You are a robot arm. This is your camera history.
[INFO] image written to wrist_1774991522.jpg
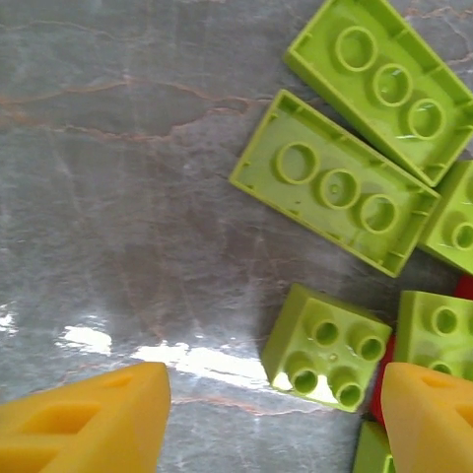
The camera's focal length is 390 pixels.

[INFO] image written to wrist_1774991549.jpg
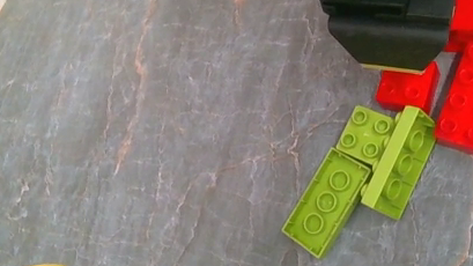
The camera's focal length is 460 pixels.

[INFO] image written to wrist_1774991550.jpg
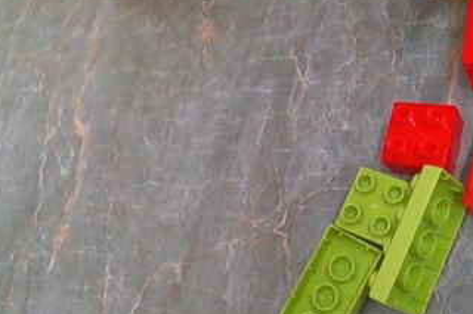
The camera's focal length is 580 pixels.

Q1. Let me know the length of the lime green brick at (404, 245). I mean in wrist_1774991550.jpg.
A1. Approx. 2.5 inches

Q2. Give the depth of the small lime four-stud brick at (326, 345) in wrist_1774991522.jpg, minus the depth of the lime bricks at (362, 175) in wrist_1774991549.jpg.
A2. -6.6 inches

